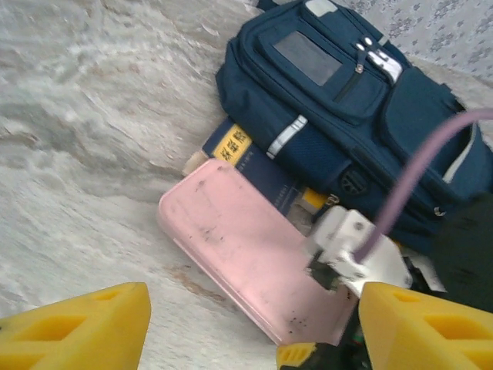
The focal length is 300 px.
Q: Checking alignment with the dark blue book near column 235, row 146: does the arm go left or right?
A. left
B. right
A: A. left
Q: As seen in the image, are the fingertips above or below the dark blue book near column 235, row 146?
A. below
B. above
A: A. below
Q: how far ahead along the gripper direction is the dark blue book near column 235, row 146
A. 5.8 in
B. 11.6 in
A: B. 11.6 in
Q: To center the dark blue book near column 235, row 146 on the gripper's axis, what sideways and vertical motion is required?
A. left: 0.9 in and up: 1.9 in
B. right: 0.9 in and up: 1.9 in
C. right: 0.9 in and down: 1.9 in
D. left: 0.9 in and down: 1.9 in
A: D. left: 0.9 in and down: 1.9 in
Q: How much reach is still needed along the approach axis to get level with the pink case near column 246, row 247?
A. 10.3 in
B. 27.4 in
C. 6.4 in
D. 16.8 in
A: C. 6.4 in
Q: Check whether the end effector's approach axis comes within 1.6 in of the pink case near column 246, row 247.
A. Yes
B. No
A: B. No
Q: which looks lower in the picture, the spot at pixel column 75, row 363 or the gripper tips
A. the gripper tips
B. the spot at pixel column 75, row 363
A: B. the spot at pixel column 75, row 363
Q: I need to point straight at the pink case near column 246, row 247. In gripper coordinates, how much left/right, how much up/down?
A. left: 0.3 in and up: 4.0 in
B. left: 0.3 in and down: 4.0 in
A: B. left: 0.3 in and down: 4.0 in
